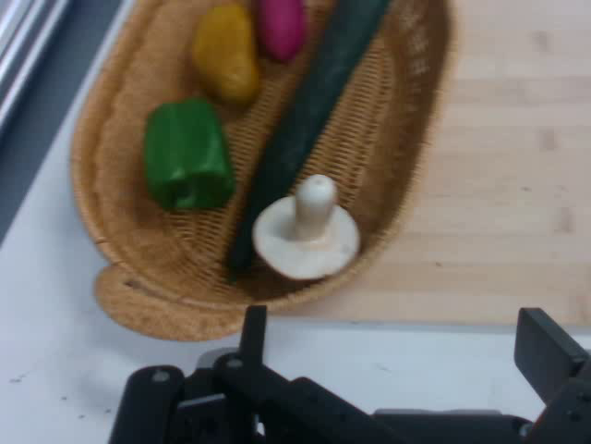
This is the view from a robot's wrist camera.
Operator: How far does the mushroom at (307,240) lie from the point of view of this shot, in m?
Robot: roughly 0.404 m
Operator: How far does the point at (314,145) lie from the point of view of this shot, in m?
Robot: roughly 0.437 m
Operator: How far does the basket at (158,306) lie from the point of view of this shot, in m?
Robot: roughly 0.399 m
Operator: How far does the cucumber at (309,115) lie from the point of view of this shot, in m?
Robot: roughly 0.426 m
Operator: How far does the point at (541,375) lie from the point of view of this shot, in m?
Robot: roughly 0.153 m
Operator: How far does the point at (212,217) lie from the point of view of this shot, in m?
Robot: roughly 0.469 m
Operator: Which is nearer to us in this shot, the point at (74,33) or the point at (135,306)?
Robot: the point at (135,306)
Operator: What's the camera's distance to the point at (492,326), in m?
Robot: roughly 0.423 m
